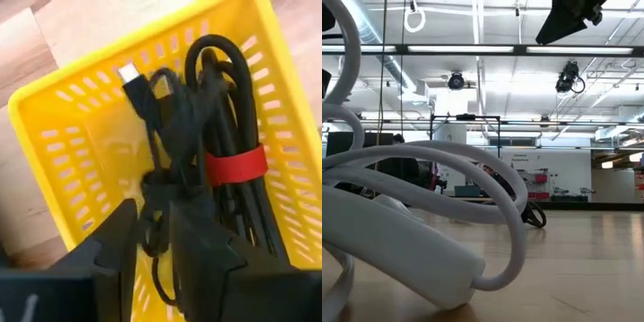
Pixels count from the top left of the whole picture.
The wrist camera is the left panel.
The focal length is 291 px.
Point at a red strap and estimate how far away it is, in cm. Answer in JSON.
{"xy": [233, 166], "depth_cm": 12.8}
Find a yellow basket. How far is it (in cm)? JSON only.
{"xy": [82, 152], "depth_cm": 16.5}
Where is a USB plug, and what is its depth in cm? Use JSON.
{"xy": [132, 77], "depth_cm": 12.9}
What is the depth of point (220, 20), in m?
0.119
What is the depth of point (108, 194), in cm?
17.5
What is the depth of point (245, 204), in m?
0.132
